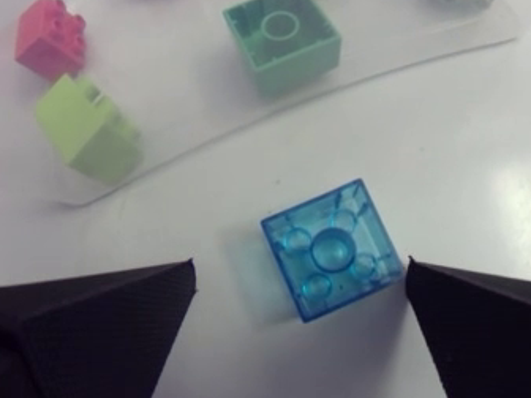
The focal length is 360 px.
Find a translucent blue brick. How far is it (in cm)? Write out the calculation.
Location: (331, 244)
Endpoints: (282, 272), (383, 227)
Size in pixels = √((383 - 282)² + (272 - 227)²) = 111 px
Real size ≈ 3.1 cm
Depth = focal length × real size / size in pixels = 360 × 3.1 / 111 = 10.1 cm
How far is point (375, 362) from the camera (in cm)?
10.7
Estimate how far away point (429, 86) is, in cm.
13.3
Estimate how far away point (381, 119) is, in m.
0.13
